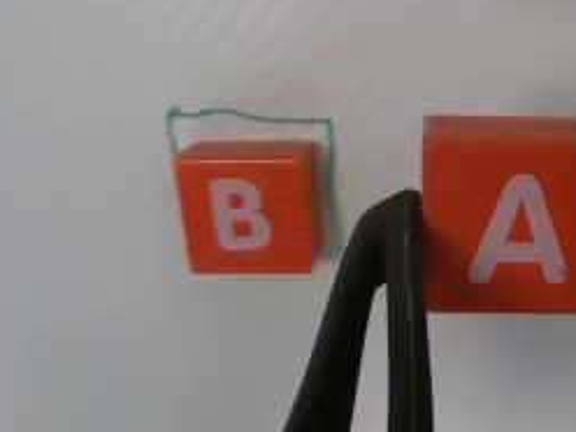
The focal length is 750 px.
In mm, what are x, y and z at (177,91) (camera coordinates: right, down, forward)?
(-25, -29, 190)

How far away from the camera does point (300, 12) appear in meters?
0.177

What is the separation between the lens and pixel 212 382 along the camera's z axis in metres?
0.218

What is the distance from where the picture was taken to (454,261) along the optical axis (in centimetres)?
11.9

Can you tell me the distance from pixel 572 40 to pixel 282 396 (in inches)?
4.84

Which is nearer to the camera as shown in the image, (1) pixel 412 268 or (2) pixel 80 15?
(1) pixel 412 268

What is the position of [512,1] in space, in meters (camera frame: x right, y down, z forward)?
(0.050, -0.049, 0.165)

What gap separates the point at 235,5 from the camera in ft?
0.591

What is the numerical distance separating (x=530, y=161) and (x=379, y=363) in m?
0.107

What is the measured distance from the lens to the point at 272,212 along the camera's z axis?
7.07 inches

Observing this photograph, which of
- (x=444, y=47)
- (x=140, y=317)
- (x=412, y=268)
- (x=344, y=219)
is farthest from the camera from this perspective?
(x=140, y=317)

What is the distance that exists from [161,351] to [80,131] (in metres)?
0.063

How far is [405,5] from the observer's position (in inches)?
6.73

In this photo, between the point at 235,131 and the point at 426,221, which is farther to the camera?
the point at 235,131

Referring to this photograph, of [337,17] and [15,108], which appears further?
[15,108]

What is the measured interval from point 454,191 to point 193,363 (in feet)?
0.401

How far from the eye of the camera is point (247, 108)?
7.39 inches

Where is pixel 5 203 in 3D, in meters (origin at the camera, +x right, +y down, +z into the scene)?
(-0.070, -0.003, 0.211)

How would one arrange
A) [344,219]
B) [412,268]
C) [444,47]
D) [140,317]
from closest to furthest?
[412,268]
[444,47]
[344,219]
[140,317]

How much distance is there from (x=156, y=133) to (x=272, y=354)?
0.216 feet

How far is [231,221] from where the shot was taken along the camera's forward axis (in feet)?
0.598

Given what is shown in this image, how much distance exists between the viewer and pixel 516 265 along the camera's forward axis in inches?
4.58

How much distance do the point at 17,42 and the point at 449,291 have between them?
0.127 meters
